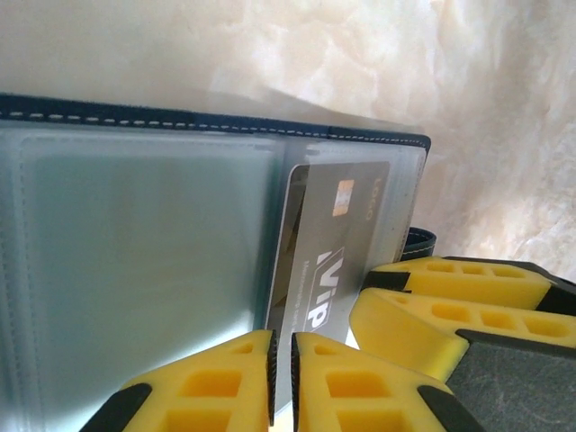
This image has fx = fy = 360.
nearer the camera, point 549,235 or point 516,401:
point 516,401
point 492,327 vs point 402,203 closest:
point 492,327
measured depth of point 546,352:
3 in
point 482,354 depth estimate:
3 in
d(point 546,352, point 549,235):
12 in
